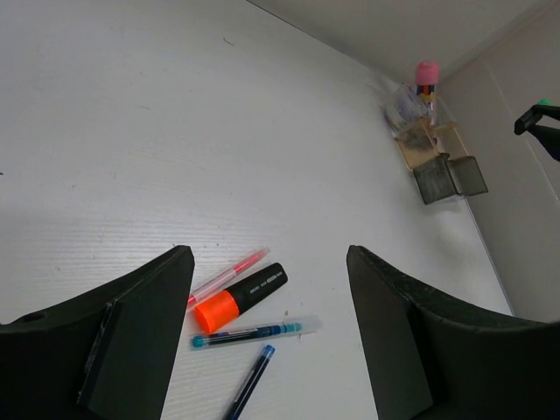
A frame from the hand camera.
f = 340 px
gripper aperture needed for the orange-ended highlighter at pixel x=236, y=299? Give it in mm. 25 millimetres.
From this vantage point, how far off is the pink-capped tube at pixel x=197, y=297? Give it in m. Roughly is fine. 0.29 metres.
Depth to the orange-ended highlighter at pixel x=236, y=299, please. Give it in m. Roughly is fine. 0.30 metres.
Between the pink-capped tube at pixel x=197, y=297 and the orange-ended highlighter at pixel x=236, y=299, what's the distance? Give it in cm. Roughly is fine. 3 centimetres.
